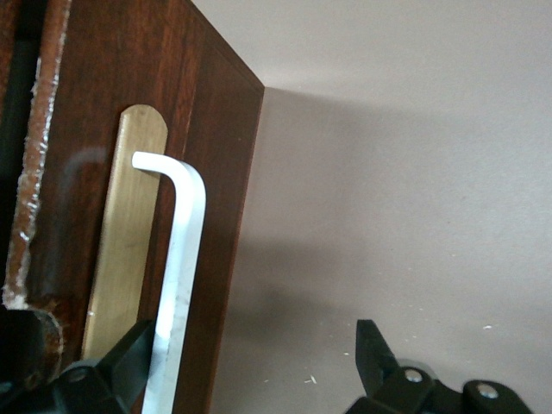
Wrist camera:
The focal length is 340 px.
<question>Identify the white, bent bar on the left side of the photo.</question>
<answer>It's a handle, fixed to a dark wooden panel.</answer>
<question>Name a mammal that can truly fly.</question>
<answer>A bat is a mammal that can truly fly.</answer>
<question>I want to know how far the spot at [211, 165] is from the spot at pixel [265, 93]. Measure in millimetres.</question>
<answer>104 mm</answer>
<question>Need to know if the spot at [211, 165] is further from the camera than the spot at pixel [265, 93]. (Y/N)</question>
<answer>N</answer>
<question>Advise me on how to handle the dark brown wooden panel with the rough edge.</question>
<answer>Move it slowly and keep clear of its rough, worn edge, which could snag or splinter.</answer>
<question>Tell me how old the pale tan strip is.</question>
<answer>I can't tell its age from a photo.</answer>
<question>Is the spot at pixel [404, 331] nearer to the camera than the spot at pixel [43, 304], or the other way round?</question>
<answer>the spot at pixel [43, 304]</answer>
